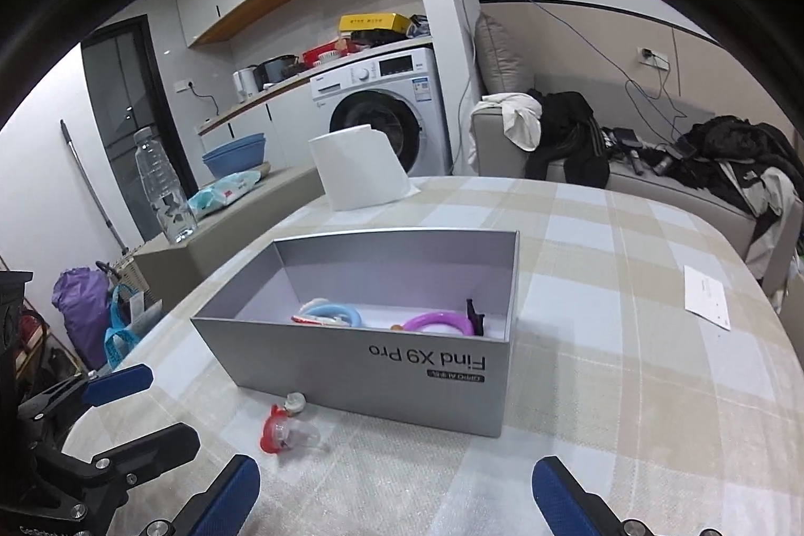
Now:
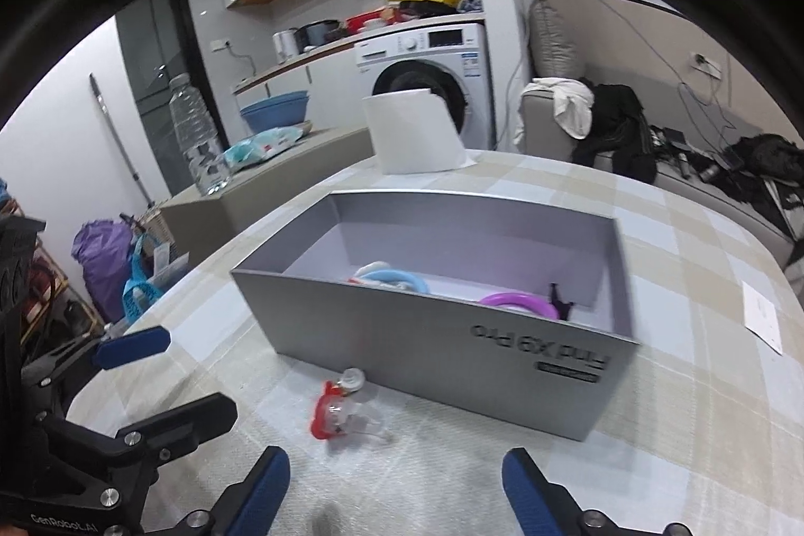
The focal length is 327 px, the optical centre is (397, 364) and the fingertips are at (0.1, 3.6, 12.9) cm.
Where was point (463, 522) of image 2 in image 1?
[389, 514]
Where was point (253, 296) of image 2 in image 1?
[211, 339]
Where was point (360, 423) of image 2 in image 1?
[302, 437]
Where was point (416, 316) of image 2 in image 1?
[343, 346]
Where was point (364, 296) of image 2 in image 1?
[301, 333]
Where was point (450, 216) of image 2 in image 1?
[382, 251]
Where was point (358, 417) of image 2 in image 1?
[300, 432]
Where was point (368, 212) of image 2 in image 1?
[309, 255]
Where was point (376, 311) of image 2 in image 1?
[312, 344]
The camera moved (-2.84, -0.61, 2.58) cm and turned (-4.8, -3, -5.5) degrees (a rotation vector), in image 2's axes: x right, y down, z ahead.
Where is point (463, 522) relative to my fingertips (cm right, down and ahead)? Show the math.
In image 1: (389, 514)
Lens distortion: too large to triangulate
Depth: about 11.6 cm
Right of the camera: about 2.6 cm
Down from the camera: about 6.2 cm
Offset = (right, down, depth) - fingertips = (2.6, 6.2, 11.6) - (0.1, 3.6, 12.9) = (2.5, 2.6, -1.3) cm
Is that point where the fingertips would close? no
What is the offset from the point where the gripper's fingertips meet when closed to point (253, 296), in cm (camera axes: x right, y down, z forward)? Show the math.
In image 1: (211, 339)
Lens distortion: too large to triangulate
Depth: about 15.5 cm
Right of the camera: about -7.5 cm
Down from the camera: about -3.5 cm
Offset = (right, down, depth) - fingertips = (-7.5, -3.5, 15.5) - (0.1, 3.6, 12.9) = (-7.6, -7.1, 2.6) cm
Is that point where the fingertips would close? no
